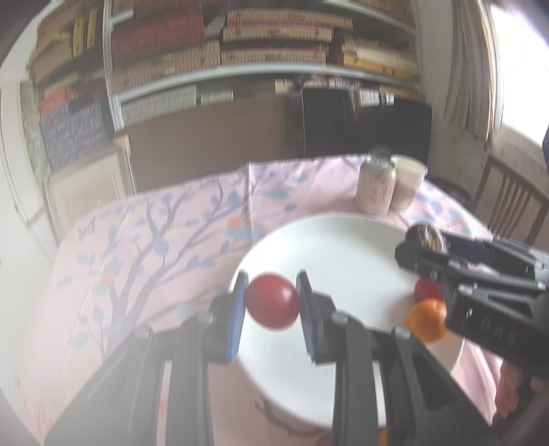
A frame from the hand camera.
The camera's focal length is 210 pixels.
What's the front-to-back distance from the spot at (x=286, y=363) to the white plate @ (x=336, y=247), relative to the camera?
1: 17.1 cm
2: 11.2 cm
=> 2
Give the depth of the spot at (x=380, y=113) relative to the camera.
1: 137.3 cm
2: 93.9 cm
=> 2
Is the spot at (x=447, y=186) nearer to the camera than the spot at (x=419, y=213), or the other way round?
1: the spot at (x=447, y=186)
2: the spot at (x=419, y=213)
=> 2
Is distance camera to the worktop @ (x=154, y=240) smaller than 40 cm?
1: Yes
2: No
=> 1
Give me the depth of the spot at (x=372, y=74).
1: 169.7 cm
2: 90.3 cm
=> 2
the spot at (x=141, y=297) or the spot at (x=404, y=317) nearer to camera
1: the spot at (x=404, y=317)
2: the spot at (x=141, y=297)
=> 1
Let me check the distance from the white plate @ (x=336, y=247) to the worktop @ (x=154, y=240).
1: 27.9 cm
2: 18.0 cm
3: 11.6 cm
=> 1
